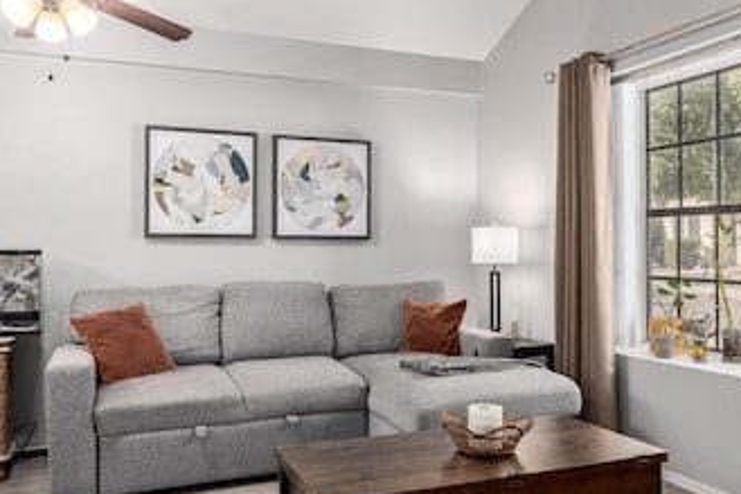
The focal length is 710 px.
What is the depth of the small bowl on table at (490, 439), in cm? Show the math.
Edges: (441, 424), (532, 428)
Actual size ~ 27.7 cm
Size in the image = sqrt((532 - 441)**2 + (428 - 424)**2) = 91 px
Distance from the camera = focal length * actual size / size in the image = 710 * 27.7 / 91 = 216.1 cm
